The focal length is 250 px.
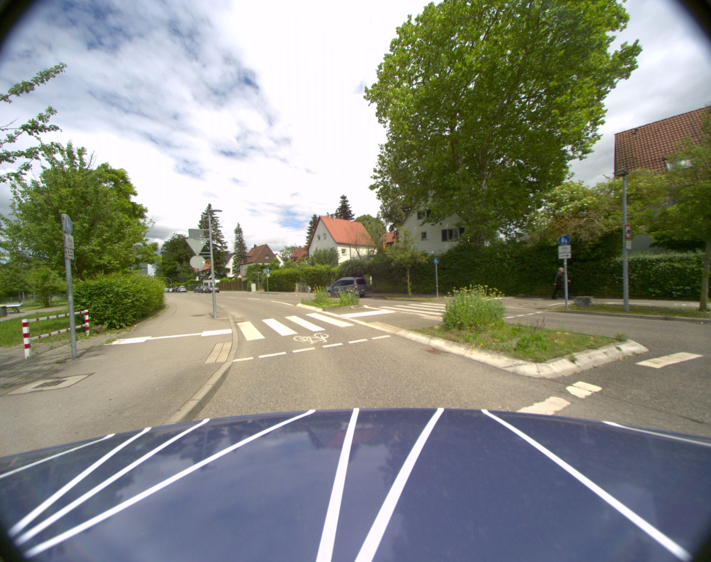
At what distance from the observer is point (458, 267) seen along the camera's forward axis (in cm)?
1788

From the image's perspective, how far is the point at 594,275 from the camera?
13.2m

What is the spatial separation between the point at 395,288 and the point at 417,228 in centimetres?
1054

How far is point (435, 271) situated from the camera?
19365 mm

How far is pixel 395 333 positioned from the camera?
7.81 meters

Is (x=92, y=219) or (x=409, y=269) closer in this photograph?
(x=92, y=219)

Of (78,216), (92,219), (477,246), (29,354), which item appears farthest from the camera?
(477,246)

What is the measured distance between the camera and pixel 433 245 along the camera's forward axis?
93.6ft

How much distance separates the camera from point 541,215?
45.9 feet

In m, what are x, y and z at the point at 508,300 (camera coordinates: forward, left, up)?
(15.45, -9.38, -1.01)

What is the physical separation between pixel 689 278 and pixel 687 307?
1.68 metres

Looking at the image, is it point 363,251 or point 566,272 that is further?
point 363,251

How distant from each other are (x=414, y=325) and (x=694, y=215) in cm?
943

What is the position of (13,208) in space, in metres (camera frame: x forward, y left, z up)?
(8.55, 11.74, 2.56)

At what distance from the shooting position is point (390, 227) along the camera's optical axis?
4473cm

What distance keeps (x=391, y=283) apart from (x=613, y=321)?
1496 cm

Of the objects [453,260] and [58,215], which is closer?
[58,215]

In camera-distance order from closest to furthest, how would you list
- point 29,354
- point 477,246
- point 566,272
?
point 29,354 < point 566,272 < point 477,246

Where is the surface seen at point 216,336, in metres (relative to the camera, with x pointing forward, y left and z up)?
(8.54, 4.79, -1.80)

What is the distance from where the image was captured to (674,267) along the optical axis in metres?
11.2

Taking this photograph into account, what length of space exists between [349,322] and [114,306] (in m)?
8.57

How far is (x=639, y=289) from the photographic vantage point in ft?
40.3

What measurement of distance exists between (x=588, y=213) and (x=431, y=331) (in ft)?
42.4
